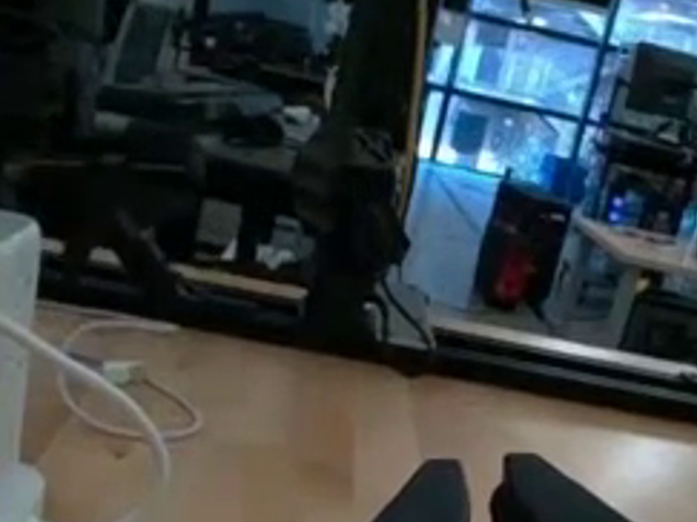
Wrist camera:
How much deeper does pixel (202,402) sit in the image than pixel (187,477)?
About 0.10m
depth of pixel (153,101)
About 1.21m
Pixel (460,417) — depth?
About 0.68m
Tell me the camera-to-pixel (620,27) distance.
About 5.20m
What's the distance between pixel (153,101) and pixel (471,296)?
About 3.56m
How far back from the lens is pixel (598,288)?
About 3.71m
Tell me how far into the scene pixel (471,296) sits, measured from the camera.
About 4.64m
